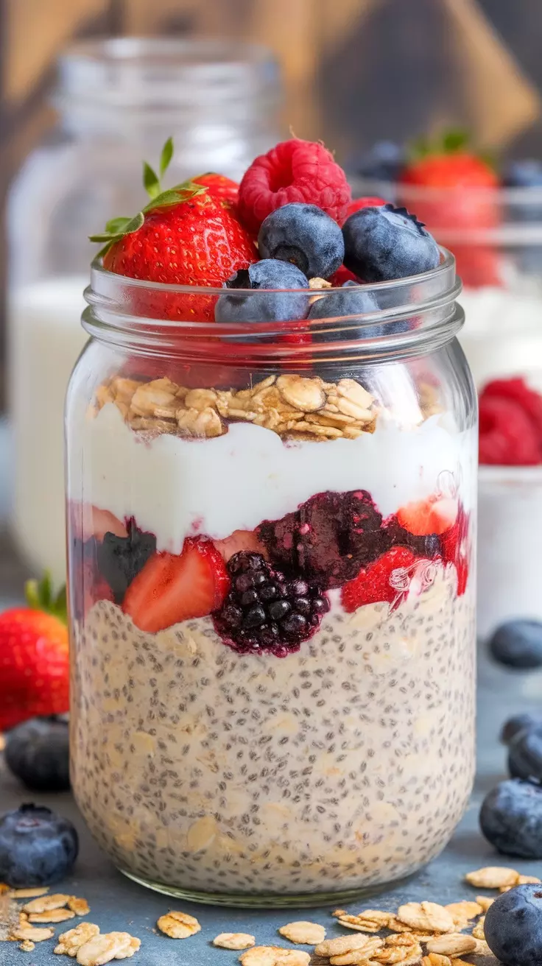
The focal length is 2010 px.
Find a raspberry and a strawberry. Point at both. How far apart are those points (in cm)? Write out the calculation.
Raspberry: at (293, 182), depth ≈ 42.0 cm
Strawberry: at (178, 245), depth ≈ 41.0 cm
Offset in the image plane ≈ 2.8 cm
Depth offset = 42.0 - 41.0 = 1.0 cm
Total distance = √(offset in the image plane² + depth offset²) = √(2.8² + 1.0²) = 3.0 cm
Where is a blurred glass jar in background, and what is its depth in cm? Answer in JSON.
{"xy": [81, 204], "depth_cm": 62.7}
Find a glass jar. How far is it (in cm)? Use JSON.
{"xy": [269, 591], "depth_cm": 39.7}
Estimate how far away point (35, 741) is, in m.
0.48
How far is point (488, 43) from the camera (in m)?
0.79
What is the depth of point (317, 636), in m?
0.40
